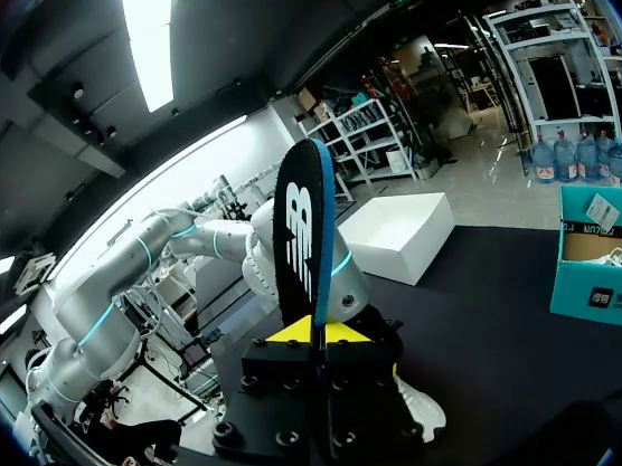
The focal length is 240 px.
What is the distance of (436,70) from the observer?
12.538ft

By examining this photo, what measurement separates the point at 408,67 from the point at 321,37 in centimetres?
255.5

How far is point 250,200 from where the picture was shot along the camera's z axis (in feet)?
13.99

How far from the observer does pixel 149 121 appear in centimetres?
328.7

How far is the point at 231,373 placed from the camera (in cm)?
71.0

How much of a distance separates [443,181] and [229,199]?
2.74 meters

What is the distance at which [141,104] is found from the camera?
263.5 cm

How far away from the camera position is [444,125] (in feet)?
13.35

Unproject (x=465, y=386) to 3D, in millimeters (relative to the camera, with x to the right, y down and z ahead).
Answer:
(296, 299, 307)

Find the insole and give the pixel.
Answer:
(304, 234)

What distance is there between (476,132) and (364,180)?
2.72 m

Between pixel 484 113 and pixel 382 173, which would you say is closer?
pixel 382 173

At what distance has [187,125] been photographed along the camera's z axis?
13.144 feet

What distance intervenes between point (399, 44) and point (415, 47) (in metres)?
0.60

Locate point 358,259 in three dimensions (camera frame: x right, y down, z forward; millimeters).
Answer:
(165, 94, 804)

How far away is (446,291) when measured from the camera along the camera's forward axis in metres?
0.55

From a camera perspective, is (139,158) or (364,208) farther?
(139,158)

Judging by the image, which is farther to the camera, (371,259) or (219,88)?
(219,88)
